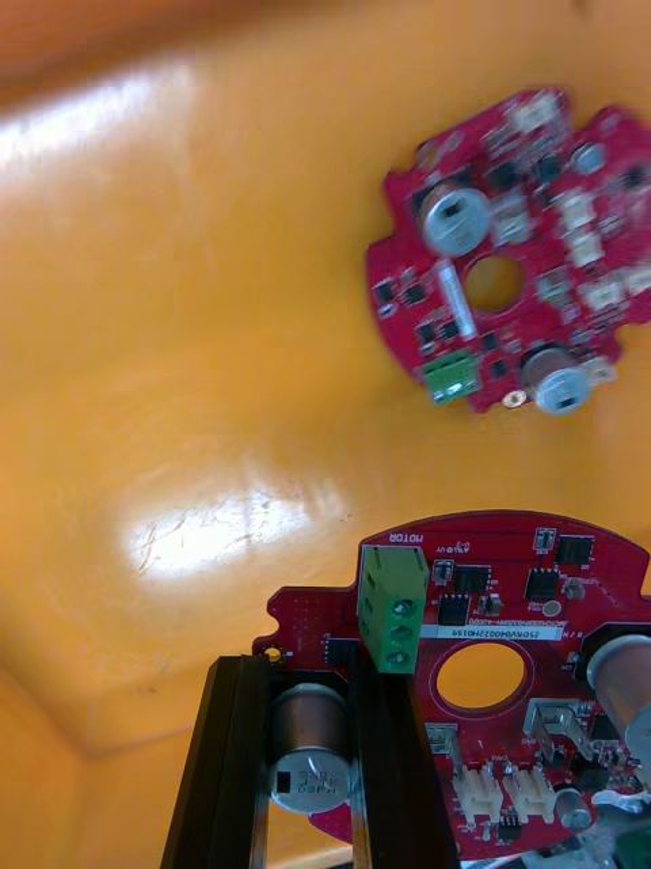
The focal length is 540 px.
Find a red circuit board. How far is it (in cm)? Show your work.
Pixel: (617, 200)
Opposite edges: (509, 99), (509, 393)
Span in pixels = 393 − 99 = 294 px
Actual span ≈ 8.7 cm
Distance from the camera = focal length × actual span ÷ span in pixels = 540 × 8.7 ÷ 294 = 16.0 cm
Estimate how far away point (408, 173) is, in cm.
14.7
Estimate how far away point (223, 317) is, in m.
0.165
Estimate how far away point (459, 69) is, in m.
0.139
